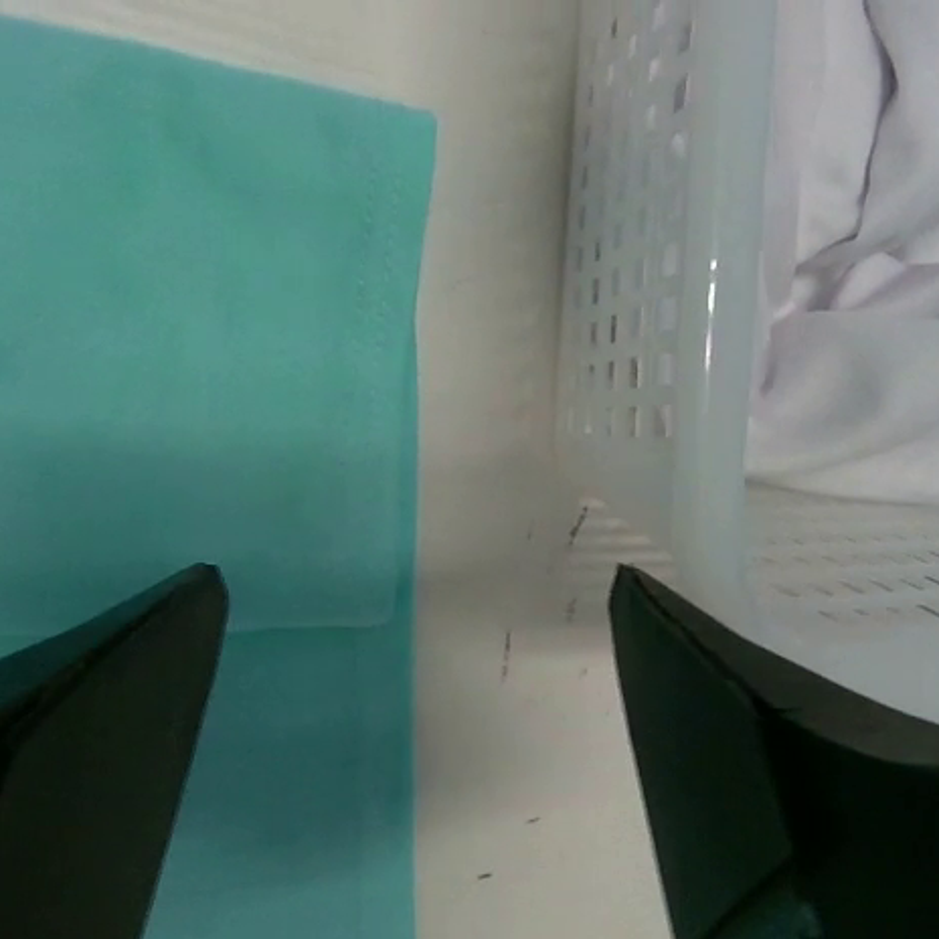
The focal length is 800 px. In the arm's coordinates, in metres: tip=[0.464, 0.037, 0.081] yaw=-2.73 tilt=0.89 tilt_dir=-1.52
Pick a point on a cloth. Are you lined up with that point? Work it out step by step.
Cloth: pixel (927, 373)
Spot straight below the gripper: (327, 544)
Gap right in the picture ≈ 0.130 m
Gap up in the picture ≈ 0.046 m
Picture right, in the arm's axes = (cos(yaw), sin(yaw)) = (cos(-2.73), sin(-2.73)) = (-0.916, -0.400)
Picture up, in the arm's axes = (-sin(yaw), cos(yaw)) = (0.400, -0.916)
Move = gap right × picture right + gap up × picture up = 0.130 × (-0.916, -0.400) + 0.046 × (0.400, -0.916) = (-0.101, -0.094) m
New position = tip + move = (0.464, 0.037) + (-0.101, -0.094) = (0.363, -0.057) m
Distance to move = √((-0.101)² + (-0.094)²) = 0.138 m
Lined up (within 0.02 m)? 0.138 ≥ 0.02, so no
